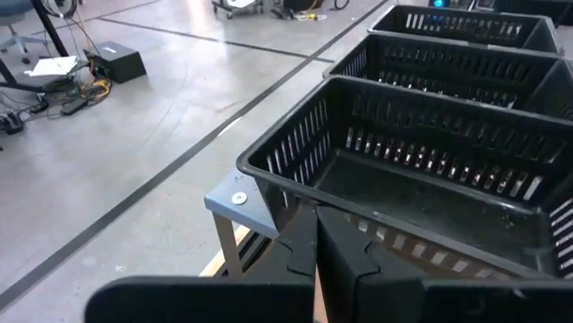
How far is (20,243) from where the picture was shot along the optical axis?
1394mm

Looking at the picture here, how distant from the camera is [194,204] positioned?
153.3 cm

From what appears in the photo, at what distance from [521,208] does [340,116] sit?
12.8 centimetres

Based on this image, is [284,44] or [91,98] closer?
[91,98]

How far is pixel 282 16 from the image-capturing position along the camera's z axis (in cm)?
389.3

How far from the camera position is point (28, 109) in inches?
91.12

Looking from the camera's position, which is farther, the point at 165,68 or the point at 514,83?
the point at 165,68

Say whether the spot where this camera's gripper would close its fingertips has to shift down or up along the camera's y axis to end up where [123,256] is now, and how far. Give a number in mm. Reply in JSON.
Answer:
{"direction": "down", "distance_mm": 401}

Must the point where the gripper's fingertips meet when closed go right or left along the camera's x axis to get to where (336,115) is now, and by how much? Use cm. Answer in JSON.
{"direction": "right", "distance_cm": 2.2}

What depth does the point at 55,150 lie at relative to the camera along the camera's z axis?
1954 mm

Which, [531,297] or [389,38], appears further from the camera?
[389,38]

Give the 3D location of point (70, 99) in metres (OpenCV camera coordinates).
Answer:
(-1.917, -0.572, 2.516)

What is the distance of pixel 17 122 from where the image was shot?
7.100 feet

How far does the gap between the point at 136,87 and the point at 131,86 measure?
0.221 feet

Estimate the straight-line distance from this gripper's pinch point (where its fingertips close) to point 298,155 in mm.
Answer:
67

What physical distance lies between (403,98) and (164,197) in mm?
1603

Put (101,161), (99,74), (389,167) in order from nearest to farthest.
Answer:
(389,167) < (101,161) < (99,74)

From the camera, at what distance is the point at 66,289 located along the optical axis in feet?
3.970

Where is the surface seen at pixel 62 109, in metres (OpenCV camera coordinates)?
(-1.879, -0.459, 2.378)

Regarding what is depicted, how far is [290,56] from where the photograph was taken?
298.3 centimetres

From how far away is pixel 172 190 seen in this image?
63.62 inches

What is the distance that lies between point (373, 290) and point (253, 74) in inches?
108.95

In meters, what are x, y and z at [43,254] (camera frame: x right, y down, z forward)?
(-1.149, 0.420, 1.342)

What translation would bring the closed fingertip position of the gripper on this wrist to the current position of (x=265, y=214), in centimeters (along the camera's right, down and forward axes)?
(-2.4, 1.0, 6.1)

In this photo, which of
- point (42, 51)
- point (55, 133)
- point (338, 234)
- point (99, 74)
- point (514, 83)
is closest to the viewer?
point (338, 234)

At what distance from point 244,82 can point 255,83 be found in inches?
4.06

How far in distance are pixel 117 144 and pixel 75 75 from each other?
136.1cm
